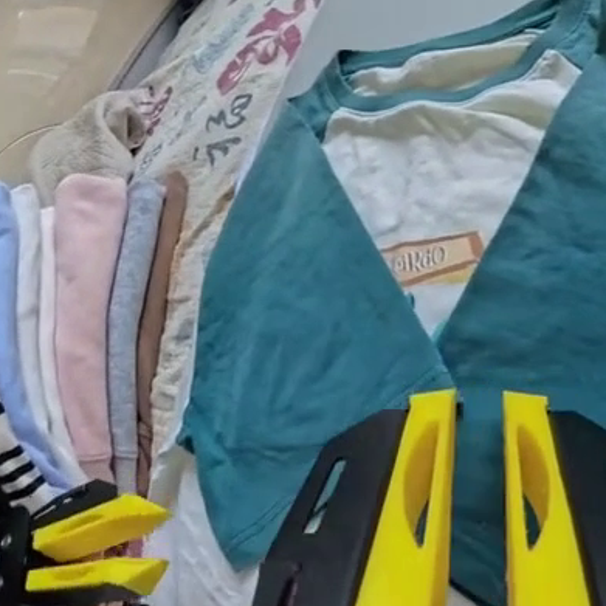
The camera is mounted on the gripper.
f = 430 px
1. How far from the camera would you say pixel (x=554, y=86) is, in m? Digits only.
0.239
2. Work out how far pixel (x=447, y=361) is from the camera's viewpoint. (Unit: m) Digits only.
0.228
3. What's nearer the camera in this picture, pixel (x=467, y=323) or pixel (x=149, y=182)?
pixel (x=467, y=323)
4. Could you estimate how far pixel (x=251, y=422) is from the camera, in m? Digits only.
0.330
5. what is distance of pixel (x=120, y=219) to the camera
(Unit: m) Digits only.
0.580
